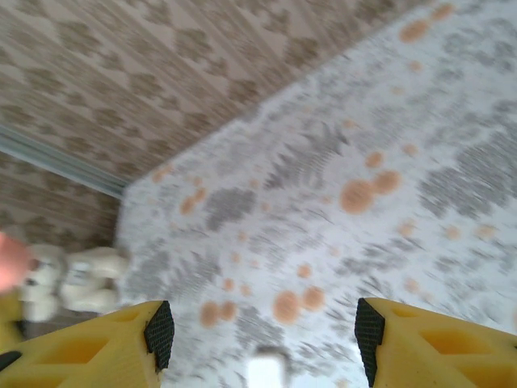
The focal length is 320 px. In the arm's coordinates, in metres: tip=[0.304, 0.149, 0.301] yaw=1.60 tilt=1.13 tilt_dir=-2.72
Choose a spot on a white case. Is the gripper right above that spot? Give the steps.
White case: at (266, 373)
Where the gripper would land: (464, 359)
Offset right in the image ~ -0.209 m
Offset up in the image ~ -0.004 m
Image right, in the arm's axes = (cos(yaw), sin(yaw)) = (cos(1.60), sin(1.60)) = (-0.029, 1.000)
Image up, in the arm's axes = (-sin(yaw), cos(yaw)) = (-1.000, -0.029)
Move = offset right * image right + offset up * image up = -0.209 * (-0.029, 1.000) + (-0.004) * (-1.000, -0.029) = (0.010, -0.209) m
New position = tip + move = (0.304, 0.149) + (0.010, -0.209) = (0.314, -0.060) m
Length of the move = sqrt(0.010**2 + (-0.209)**2) = 0.209 m
Lined up (within 0.02 m)? 0.209 >= 0.02, so no
